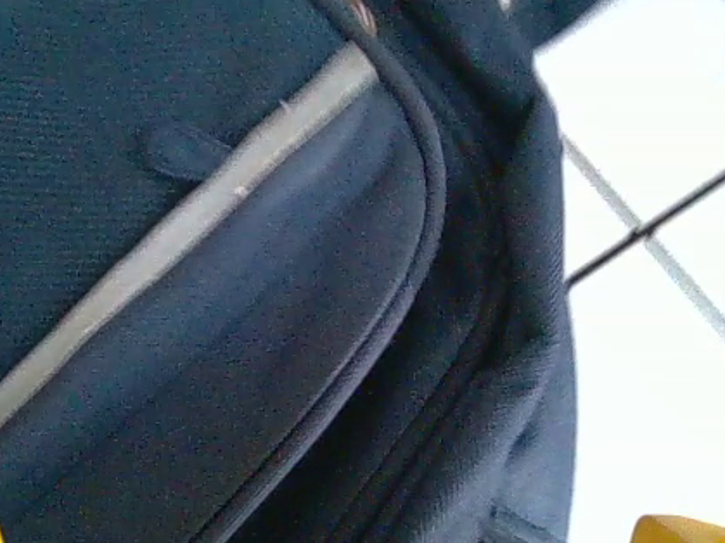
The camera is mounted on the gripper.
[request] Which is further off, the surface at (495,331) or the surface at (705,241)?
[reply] The surface at (705,241).
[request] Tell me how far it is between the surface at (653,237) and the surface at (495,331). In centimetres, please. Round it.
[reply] 11 centimetres.
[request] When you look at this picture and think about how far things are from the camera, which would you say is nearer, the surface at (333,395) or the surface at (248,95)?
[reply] The surface at (333,395).
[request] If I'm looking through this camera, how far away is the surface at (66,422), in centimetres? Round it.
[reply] 14 centimetres.
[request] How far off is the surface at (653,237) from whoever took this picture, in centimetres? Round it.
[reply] 24 centimetres.
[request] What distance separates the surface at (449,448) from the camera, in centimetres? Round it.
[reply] 14 centimetres.
